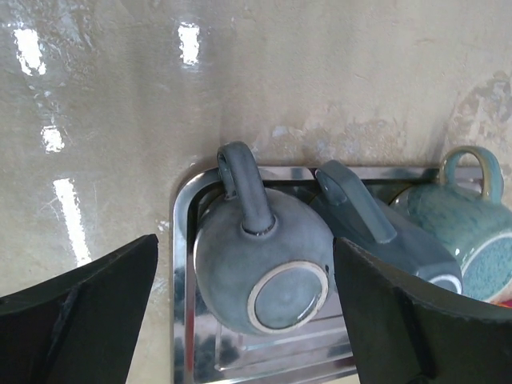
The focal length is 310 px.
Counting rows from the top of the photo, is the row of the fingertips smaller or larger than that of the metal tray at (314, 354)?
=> smaller
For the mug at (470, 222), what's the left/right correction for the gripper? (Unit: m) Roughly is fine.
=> right 0.17 meters
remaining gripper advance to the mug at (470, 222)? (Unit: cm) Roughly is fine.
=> ~6 centimeters
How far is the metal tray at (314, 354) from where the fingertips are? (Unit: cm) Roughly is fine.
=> ~26 centimeters
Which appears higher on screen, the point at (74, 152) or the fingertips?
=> the point at (74, 152)
